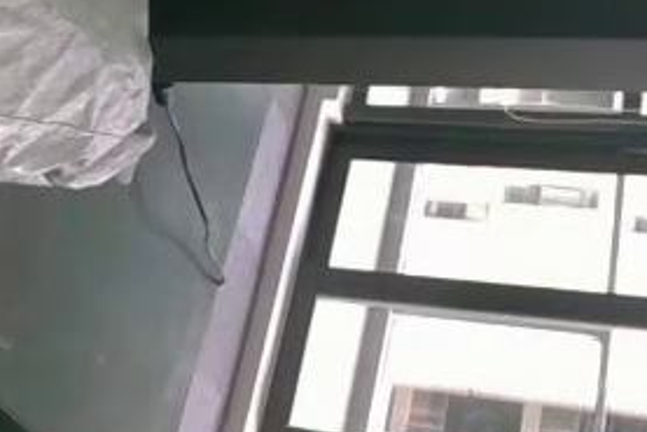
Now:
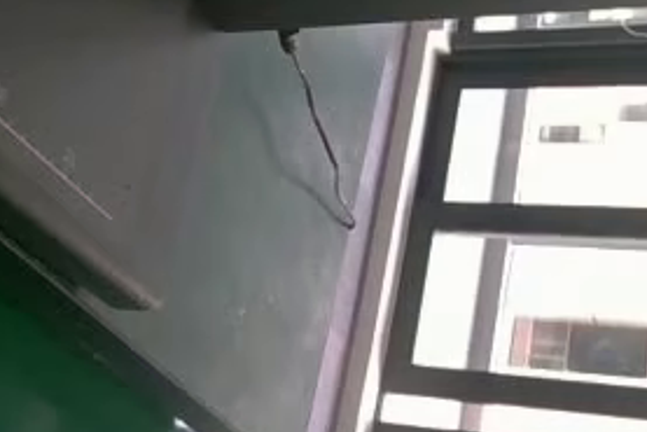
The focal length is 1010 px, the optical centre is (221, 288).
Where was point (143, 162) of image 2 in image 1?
[1, 203]
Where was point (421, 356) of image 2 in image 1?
[298, 418]
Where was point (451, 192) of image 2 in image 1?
[337, 259]
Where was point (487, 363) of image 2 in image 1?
[363, 428]
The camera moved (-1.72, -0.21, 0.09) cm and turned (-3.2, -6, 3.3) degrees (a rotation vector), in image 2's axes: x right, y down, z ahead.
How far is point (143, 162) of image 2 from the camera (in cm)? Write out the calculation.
Same point in image 1: (1, 203)
Lens distortion: small
Without the rotation = (1, 203) rotated by (3.2, 6, -3.3) degrees = (103, 157)
Disparity in x = 103 - 143 = -40 px
Pixels from centre = 103 - 221 = -118 px
Depth = (focal length × move right - pixels from centre × move ahead) / disparity = (1010 × (-1.72) - (-118) × 0.09) / (-40) = (-1737.2 - (-10.62)) / (-40) = -1726.58 / (-40) = 43.2 cm
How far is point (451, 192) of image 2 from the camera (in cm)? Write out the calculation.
Same point in image 1: (337, 259)
Lens distortion: small
Without the rotation = (337, 259) rotated by (3.2, 6, -3.3) degrees = (443, 191)
Disparity in x = 443 - 451 = -8 px, too small to triangulate
Depth ≈ 259.2 cm
